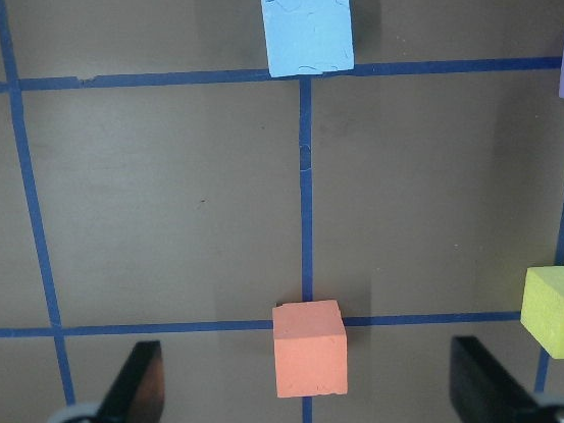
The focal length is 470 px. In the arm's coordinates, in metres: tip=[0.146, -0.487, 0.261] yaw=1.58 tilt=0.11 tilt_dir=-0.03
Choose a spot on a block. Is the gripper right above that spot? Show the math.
Block: pixel (310, 340)
Spot straight below the gripper: (283, 177)
Offset right in the picture: about 0.019 m
Offset up in the picture: about -0.129 m
Picture right, in the arm's axes = (cos(yaw), sin(yaw)) = (cos(1.58), sin(1.58)) = (-0.009, 1.000)
Picture up, in the arm's axes = (-sin(yaw), cos(yaw)) = (-1.000, -0.009)
Move = offset right * picture right + offset up * picture up = 0.019 * (-0.009, 1.000) + (-0.129) * (-1.000, -0.009) = (0.129, 0.020) m
Goal = tip + move = (0.146, -0.487) + (0.129, 0.020) = (0.275, -0.467) m
Length of the move = sqrt(0.129^2 + 0.020^2) = 0.131 m
Lined up (within 0.02 m)? 0.131 >= 0.02, so no
